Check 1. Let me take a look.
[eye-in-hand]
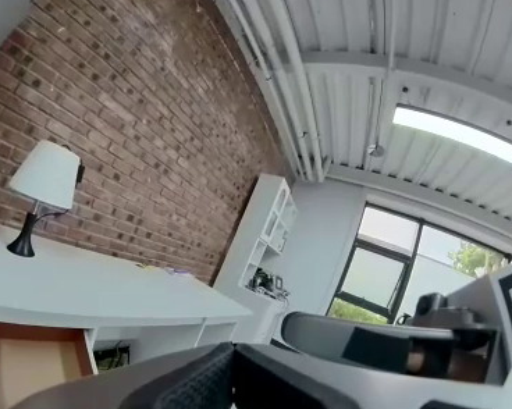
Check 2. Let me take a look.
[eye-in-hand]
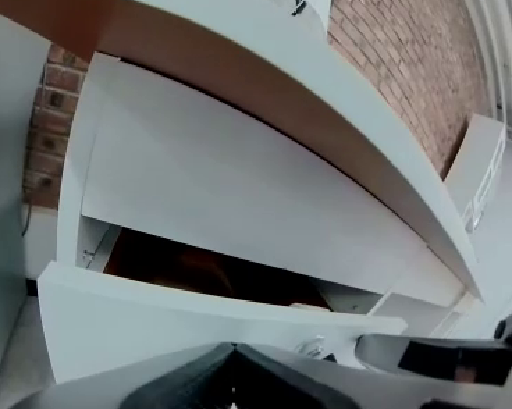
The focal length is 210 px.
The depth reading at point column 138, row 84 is 0.08 m.
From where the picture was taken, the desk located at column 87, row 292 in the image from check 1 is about 0.45 m away.
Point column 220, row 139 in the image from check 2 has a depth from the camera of 0.10 m.
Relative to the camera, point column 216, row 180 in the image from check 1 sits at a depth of 1.73 m.
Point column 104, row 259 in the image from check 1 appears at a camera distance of 0.84 m.
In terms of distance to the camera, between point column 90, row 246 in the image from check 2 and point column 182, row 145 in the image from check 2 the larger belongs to point column 90, row 246 in the image from check 2.
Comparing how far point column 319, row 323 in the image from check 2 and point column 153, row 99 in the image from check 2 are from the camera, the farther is point column 319, row 323 in the image from check 2.
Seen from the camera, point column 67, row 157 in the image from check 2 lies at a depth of 0.08 m.
